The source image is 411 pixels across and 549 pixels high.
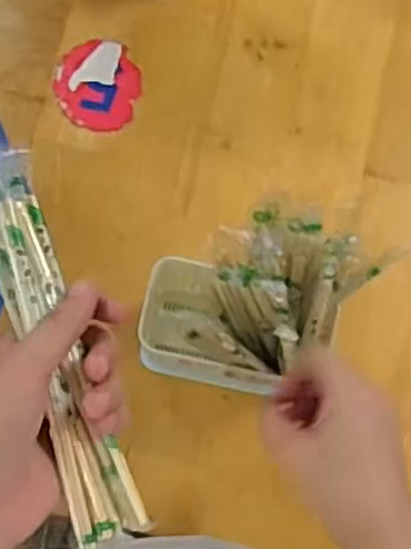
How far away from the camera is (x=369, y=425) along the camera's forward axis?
45.6cm

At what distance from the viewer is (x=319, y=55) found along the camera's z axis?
30.82 inches

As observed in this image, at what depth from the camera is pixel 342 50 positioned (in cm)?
78.4

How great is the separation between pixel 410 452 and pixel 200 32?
1.473 feet

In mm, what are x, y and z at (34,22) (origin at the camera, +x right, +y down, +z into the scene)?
(-166, -243, 782)

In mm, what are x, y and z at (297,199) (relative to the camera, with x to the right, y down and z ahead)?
(86, -69, 740)

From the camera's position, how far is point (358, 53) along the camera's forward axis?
2.571 feet

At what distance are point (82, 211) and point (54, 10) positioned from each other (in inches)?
8.19

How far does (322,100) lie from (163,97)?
154 mm

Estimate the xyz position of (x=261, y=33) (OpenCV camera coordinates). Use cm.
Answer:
(5.5, -23.4, 78.7)

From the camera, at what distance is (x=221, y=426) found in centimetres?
69.9

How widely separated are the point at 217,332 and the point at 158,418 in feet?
0.780

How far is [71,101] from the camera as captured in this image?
752 mm

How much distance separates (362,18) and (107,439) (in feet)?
1.782

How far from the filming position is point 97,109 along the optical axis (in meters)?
0.754

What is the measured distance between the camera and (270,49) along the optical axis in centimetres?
78.3

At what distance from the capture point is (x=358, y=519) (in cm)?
43.4

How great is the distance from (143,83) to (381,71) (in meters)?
0.232
